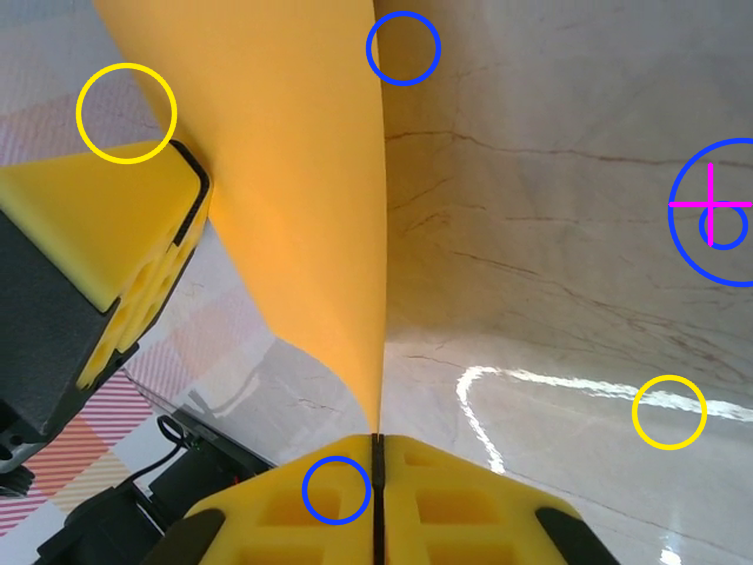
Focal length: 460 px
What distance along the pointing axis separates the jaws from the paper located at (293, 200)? 37 millimeters
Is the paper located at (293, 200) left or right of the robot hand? left
